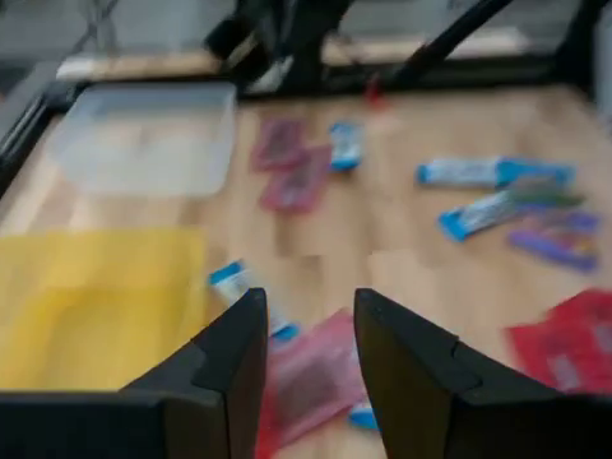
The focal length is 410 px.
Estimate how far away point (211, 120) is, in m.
0.521
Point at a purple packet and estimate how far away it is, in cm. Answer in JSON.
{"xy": [555, 233], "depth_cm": 37.4}
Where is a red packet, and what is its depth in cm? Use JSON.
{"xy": [293, 189], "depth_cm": 44.4}
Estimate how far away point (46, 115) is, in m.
0.571
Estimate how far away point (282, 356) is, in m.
0.308
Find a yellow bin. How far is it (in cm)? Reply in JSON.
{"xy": [68, 307], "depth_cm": 36.3}
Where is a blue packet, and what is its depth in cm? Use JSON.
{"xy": [492, 172], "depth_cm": 43.3}
